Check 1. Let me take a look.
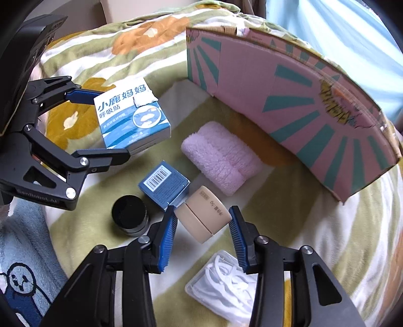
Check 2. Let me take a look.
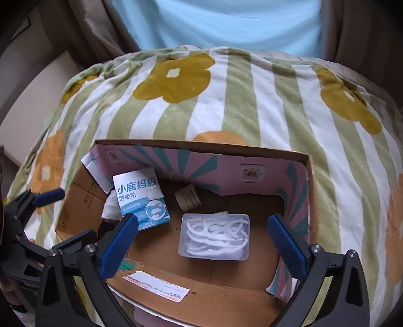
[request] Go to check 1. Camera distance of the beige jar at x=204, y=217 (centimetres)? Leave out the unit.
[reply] 9.7
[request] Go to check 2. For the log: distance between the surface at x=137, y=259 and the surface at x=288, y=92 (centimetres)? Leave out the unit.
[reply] 47.9
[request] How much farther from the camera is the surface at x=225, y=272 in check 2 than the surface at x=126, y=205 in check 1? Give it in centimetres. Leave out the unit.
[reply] 5.7
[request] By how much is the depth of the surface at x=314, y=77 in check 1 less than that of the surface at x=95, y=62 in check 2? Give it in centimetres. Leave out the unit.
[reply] 41.9
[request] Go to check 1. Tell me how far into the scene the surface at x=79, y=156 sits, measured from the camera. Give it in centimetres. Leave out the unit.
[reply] 8.9
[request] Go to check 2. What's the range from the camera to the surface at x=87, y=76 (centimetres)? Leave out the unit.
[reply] 38.2
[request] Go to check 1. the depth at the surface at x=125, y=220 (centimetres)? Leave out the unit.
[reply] 11.7
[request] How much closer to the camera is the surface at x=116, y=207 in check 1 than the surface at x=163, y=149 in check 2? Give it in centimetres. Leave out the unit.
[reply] 5.1
